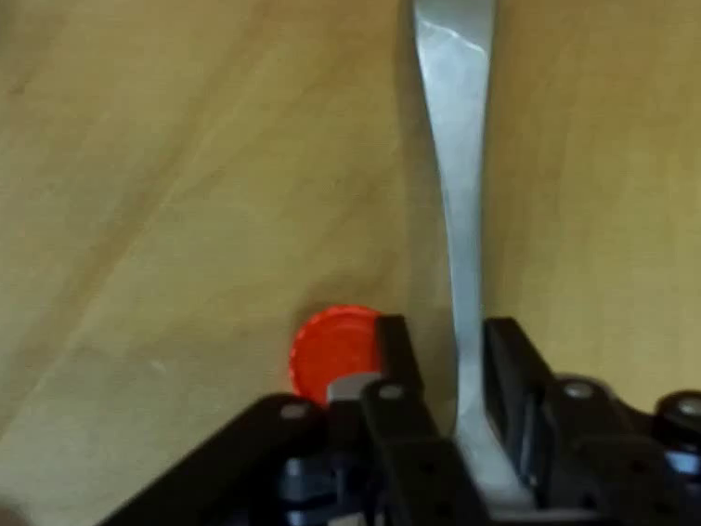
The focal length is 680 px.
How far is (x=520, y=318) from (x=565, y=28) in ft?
0.279

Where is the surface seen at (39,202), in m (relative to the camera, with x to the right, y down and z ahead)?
(-0.086, -0.017, 0.185)

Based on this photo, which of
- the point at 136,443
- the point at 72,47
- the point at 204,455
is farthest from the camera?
the point at 72,47

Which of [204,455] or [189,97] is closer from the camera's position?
[204,455]

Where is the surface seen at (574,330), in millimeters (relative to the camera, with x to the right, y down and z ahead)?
(59, 18, 183)

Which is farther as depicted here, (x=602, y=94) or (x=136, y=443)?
(x=602, y=94)

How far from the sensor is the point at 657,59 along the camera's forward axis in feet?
0.650

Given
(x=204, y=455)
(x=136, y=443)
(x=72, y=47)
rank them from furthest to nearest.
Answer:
(x=72, y=47) > (x=136, y=443) > (x=204, y=455)

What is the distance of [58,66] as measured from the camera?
0.192m

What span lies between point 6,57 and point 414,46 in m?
0.117

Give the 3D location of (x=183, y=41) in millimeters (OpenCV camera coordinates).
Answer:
(-48, -63, 195)

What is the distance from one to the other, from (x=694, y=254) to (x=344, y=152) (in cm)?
9.9

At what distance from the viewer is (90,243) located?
183mm

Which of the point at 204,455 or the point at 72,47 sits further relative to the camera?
the point at 72,47

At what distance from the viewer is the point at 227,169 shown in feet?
0.617

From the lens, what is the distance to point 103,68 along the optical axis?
0.193 m

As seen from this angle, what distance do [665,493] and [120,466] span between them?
5.15 inches

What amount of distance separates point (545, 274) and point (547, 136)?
3.9 cm

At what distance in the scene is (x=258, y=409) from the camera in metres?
0.119

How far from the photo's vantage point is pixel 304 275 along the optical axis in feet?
0.600

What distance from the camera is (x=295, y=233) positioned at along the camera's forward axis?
0.185 meters

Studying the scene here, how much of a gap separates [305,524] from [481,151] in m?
0.111

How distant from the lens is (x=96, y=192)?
186 millimetres
